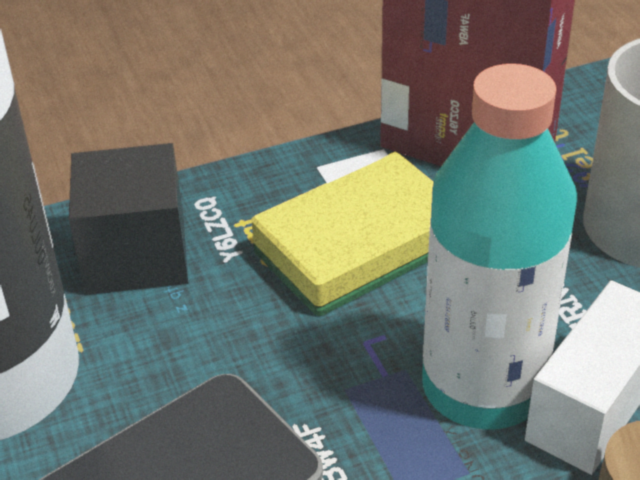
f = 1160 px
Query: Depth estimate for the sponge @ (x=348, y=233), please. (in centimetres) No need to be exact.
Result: About 58 cm
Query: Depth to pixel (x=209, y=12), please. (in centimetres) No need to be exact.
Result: About 227 cm
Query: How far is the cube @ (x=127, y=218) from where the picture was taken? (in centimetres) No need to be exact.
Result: About 56 cm
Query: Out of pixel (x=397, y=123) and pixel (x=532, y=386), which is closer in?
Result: Pixel (x=532, y=386)
